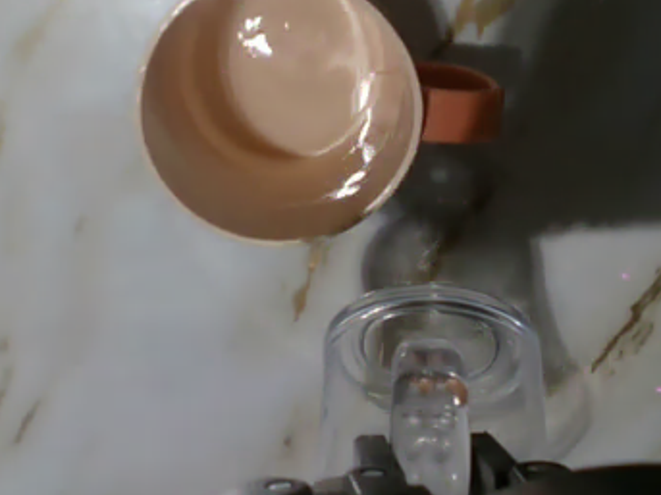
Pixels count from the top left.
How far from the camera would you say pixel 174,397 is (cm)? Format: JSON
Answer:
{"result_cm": 40}
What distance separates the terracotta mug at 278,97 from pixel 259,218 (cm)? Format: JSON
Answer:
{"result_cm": 8}
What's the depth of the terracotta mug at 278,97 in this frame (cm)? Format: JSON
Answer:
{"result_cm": 34}
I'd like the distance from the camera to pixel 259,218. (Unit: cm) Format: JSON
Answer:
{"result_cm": 28}
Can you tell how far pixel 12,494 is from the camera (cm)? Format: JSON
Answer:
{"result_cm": 42}
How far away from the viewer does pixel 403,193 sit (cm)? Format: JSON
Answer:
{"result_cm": 37}
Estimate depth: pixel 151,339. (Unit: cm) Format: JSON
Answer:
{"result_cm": 39}
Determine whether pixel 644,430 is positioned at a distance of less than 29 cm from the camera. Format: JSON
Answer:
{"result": false}
